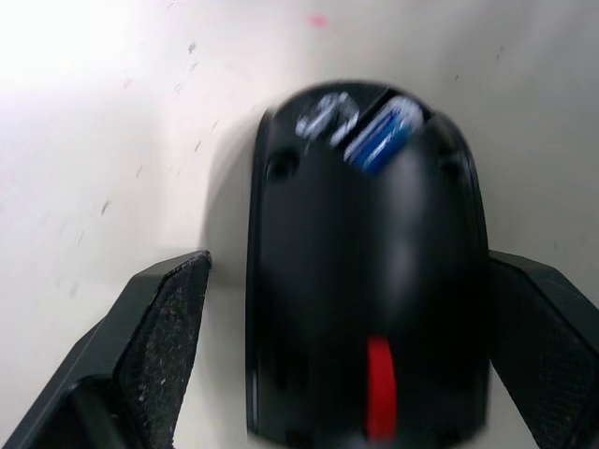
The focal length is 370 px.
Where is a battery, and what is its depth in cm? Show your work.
Location: (382, 136)
Edges: (370, 121), (400, 149)
Apparent size = √((400 − 370)² + (149 − 121)²) = 41 px
Actual size ≈ 1.0 cm
Distance from the camera = focal length × actual size ÷ apparent size = 370 × 1.0 ÷ 41 = 9.0 cm
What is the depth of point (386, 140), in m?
0.093
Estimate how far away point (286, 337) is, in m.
0.081
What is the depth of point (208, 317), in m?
0.099
